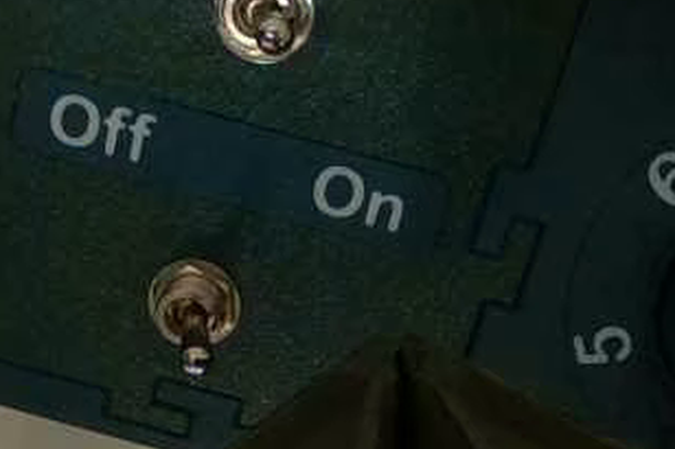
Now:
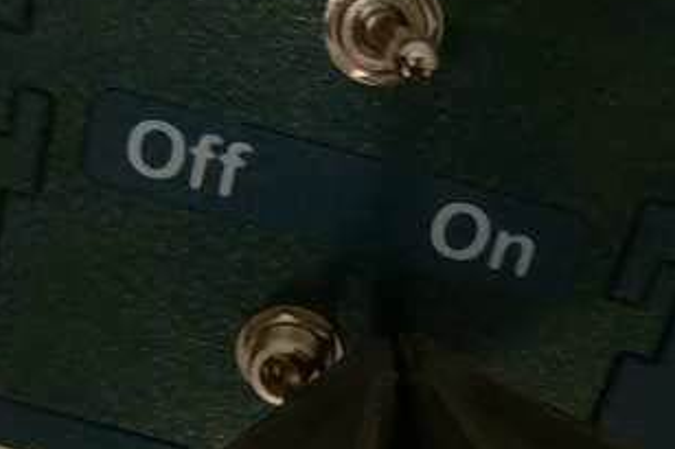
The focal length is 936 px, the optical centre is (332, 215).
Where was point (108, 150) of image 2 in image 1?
[34, 121]
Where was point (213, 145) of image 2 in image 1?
[124, 117]
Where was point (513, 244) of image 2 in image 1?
[385, 203]
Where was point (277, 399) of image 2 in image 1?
[177, 340]
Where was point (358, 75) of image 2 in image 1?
[244, 54]
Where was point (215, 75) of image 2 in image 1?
[124, 55]
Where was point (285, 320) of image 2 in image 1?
[190, 272]
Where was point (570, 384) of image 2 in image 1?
[441, 329]
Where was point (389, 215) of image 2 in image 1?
[276, 178]
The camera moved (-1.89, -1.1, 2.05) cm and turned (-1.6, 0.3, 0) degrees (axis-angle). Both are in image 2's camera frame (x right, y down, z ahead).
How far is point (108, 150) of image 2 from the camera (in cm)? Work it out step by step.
Same point in image 1: (34, 121)
Lens distortion: small
Without the rotation = (34, 121) rotated by (1.6, -0.3, 0) degrees = (28, 94)
Disparity in x = 28 - 108 = -80 px
Pixels from centre = 28 - 332 = -304 px
Depth = (focal length * move right - pixels from centre * move ahead) / disparity = (936 * (-1.89) - (-304) * 2.05) / (-80) = (-1769.04 - (-623.2)) / (-80) = -1145.84 / (-80) = 14.3 cm
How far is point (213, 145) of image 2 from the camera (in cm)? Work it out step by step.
Same point in image 1: (124, 117)
Lens distortion: small
Without the rotation = (124, 117) rotated by (1.6, -0.3, 0) degrees = (118, 90)
Disparity in x = 118 - 213 = -95 px
Pixels from centre = 118 - 332 = -214 px
Depth = (focal length * move right - pixels from centre * move ahead) / disparity = (936 * (-1.89) - (-214) * 2.05) / (-95) = (-1769.04 - (-438.7)) / (-95) = -1330.34 / (-95) = 14.0 cm
